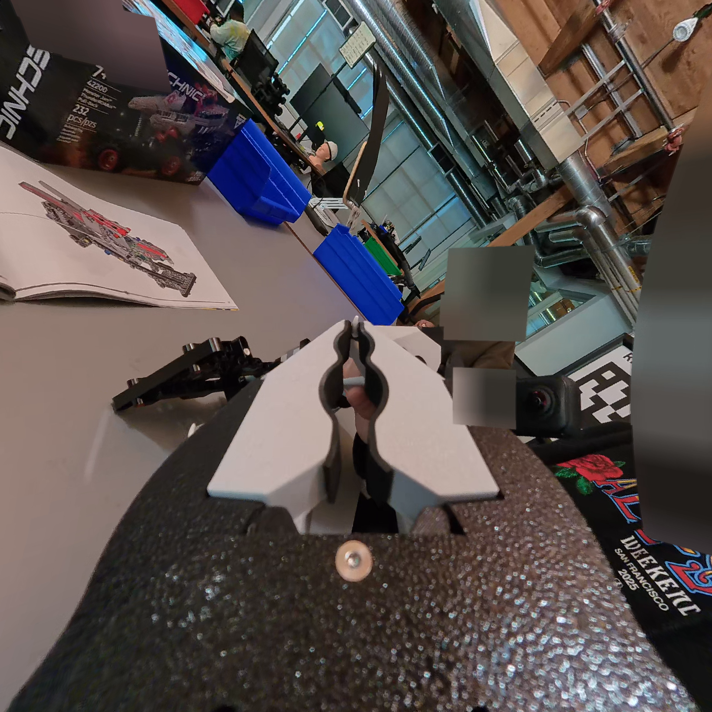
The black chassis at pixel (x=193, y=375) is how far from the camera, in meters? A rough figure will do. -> Approximately 0.18m
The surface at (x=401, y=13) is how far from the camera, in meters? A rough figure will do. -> Approximately 4.54m
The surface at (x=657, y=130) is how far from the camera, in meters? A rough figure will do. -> Approximately 2.87m
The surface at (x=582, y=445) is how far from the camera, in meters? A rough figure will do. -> Approximately 0.35m
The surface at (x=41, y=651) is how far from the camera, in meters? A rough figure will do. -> Approximately 0.11m
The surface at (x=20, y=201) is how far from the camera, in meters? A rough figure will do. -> Approximately 0.20m
